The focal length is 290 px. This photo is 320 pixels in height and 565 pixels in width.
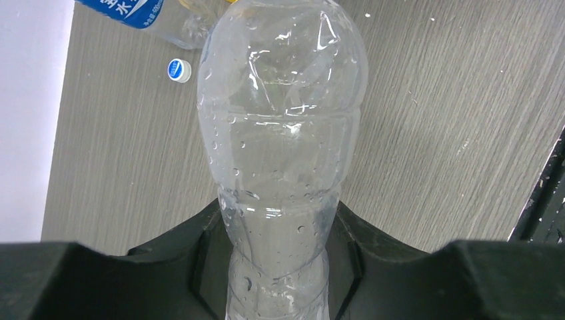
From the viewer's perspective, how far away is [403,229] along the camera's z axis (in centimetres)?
29.3

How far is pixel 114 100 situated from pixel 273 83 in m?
0.480

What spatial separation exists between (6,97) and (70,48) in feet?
0.427

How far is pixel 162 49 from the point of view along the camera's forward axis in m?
0.418

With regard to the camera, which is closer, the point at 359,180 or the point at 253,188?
the point at 253,188

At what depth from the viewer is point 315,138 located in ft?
0.281

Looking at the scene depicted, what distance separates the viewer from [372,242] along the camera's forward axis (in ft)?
0.262

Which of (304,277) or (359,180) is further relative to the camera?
(359,180)

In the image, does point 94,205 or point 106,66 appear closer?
point 106,66

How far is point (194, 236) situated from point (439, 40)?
0.289m

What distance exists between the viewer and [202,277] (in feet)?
0.257

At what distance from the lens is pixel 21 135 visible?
0.515 m

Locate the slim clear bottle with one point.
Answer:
(282, 133)

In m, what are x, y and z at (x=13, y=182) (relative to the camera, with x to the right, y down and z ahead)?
(-0.501, 0.040, 0.531)

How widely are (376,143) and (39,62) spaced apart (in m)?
0.584

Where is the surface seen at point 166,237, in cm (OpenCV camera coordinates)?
(-3.4, 2.3, 8.5)

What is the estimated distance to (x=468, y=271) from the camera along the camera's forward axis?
0.119 feet

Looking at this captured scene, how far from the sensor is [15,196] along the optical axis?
54.2cm
